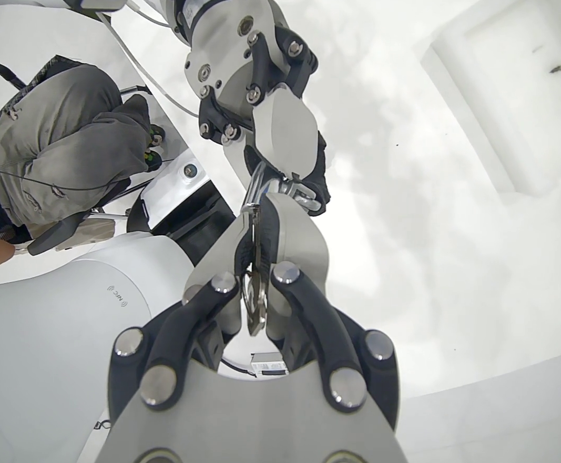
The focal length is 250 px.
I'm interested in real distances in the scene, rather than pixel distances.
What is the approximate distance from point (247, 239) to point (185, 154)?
80.9 cm

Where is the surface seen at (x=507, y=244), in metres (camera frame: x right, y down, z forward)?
(0.355, 0.022, 0.397)

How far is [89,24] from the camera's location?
1079 mm

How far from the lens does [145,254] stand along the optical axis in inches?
18.20

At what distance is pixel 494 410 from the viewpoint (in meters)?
1.220

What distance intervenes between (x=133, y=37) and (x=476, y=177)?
0.652 m

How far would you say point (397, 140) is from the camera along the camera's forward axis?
0.387 meters

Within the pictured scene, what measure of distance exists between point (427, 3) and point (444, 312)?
0.486m

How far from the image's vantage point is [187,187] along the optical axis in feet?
2.702

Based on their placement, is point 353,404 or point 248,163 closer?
point 353,404

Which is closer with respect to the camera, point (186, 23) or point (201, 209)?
point (186, 23)

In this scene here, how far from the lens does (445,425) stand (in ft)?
4.328

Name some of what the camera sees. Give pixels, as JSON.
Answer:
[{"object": "flat metal key", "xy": [256, 313]}]

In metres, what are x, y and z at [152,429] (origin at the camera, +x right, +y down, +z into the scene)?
(-0.027, 0.042, 0.052)

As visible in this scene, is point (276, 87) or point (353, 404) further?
point (276, 87)

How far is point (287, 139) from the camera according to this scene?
0.132 meters

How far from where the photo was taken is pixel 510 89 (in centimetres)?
31.6

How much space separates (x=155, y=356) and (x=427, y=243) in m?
0.459
